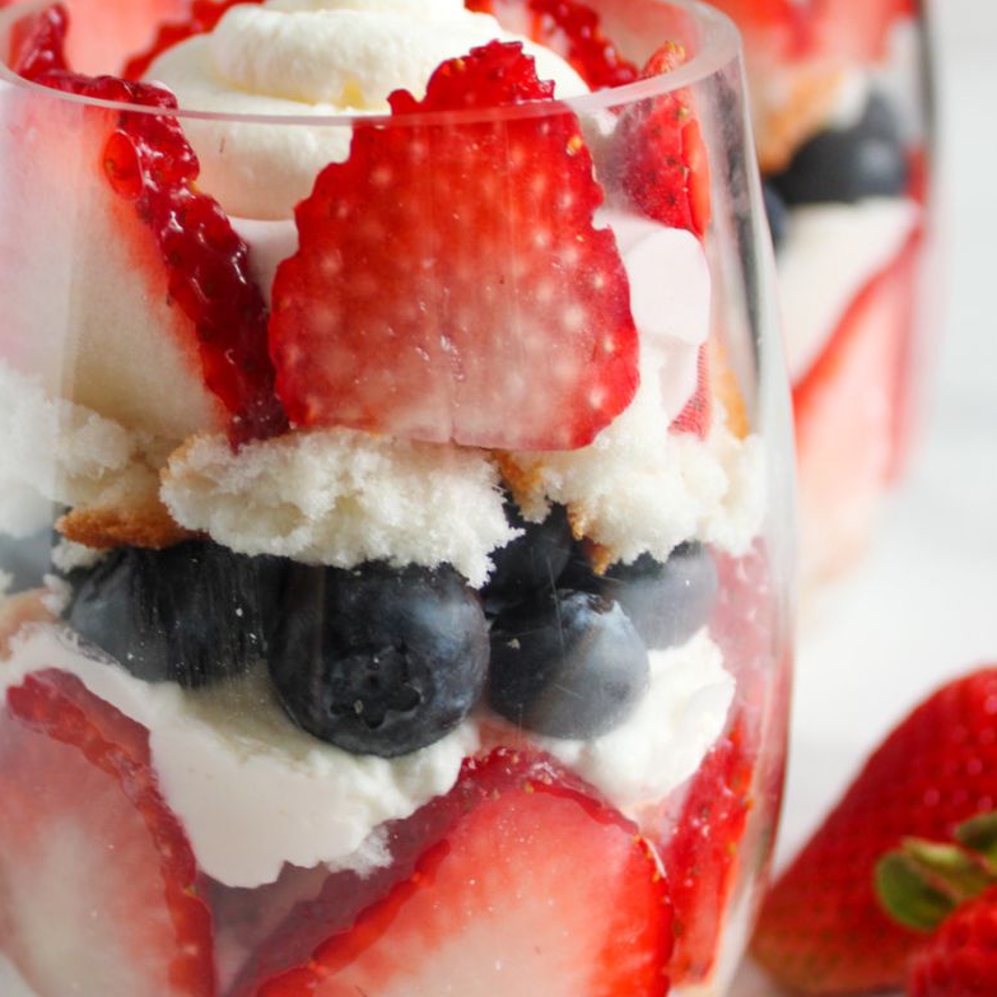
Input: What's the depth of the spot at pixel [294, 958] in this frame in meters? Leave out the unit.
Output: 0.298
Input: Please determine how far apart the glass rim near [588, 103] and the blueberry near [378, 655] are. Use meters. Leave out the unit.
Output: 0.050
Input: Tell me the distance from the viewpoint to the blueberry near [378, 655]. Use meters. Leave out the unit.
Output: 0.286
Input: How far into the scene is the crumbled cake crumb near [341, 498], counting from the camera in meters? Leave out the unit.
Output: 0.287
Input: How far from the camera would you say the glass rim near [588, 103] is in meters? Leave out the unit.
Output: 0.291
Input: distance from camera to the parfait dessert near [363, 572] in meters? Leave out the unit.
Output: 0.288
Input: camera to the sliced strawberry near [470, 964] distance pls
Use meters. Leave out the unit.
Output: 0.301
Input: So how far away from us is the spot at pixel [681, 138] in this picture in meters? Leave out the unit.
Output: 0.301
